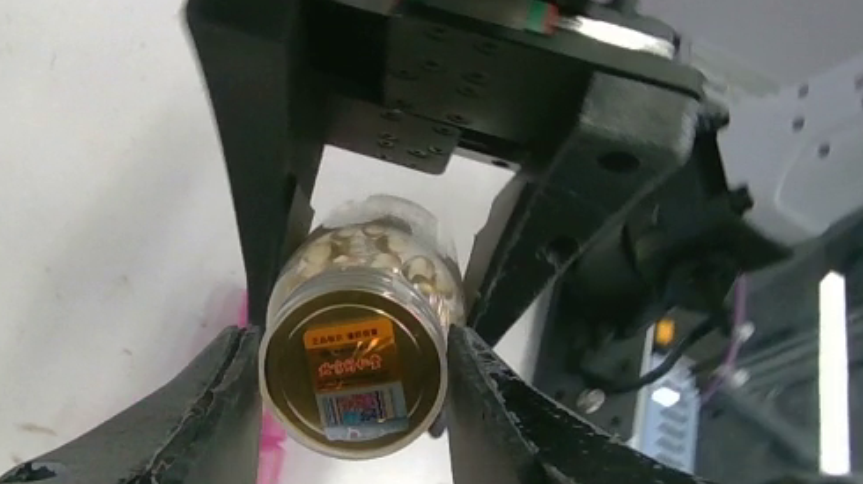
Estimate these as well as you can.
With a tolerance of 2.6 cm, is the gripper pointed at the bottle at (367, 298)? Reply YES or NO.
YES.
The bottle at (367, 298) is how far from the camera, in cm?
14 cm.
